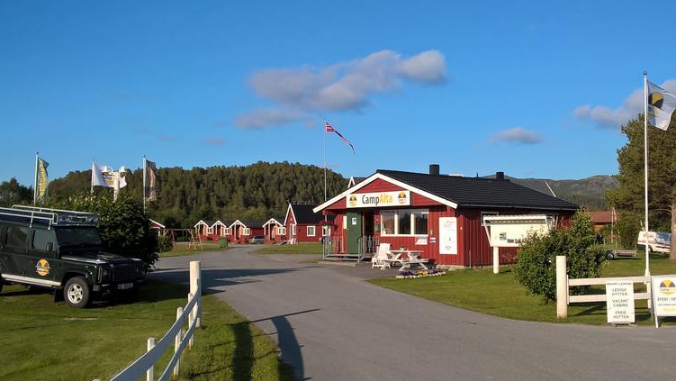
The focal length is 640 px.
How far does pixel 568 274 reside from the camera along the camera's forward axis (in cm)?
1515

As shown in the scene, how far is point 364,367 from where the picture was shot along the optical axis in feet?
29.1

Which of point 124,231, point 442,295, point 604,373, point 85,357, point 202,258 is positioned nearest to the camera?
point 604,373

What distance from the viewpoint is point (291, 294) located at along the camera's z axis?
60.9ft

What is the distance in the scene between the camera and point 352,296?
17.7m

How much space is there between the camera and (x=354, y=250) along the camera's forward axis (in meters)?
33.7

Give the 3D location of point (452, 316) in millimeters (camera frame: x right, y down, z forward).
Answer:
(2518, 2776, 13853)

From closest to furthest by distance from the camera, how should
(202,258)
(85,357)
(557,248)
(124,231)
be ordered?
(85,357) → (557,248) → (124,231) → (202,258)

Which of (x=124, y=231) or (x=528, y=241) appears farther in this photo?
(x=124, y=231)

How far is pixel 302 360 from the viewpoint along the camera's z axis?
9.44m

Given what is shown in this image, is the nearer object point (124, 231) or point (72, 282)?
point (72, 282)

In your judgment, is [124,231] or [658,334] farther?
[124,231]

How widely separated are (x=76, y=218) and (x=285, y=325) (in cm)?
898

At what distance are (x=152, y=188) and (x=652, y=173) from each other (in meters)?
26.7

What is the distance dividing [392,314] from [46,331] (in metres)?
6.94

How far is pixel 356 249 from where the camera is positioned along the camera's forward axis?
110ft

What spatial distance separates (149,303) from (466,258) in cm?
1436

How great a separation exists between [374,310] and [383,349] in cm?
483

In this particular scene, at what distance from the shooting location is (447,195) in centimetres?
2809

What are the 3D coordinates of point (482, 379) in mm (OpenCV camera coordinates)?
(1823, 2394, 7924)

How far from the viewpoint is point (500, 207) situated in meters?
29.1

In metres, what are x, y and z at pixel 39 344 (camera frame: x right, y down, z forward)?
(-5.08, 2.63, 11.17)

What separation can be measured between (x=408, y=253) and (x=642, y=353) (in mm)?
18354
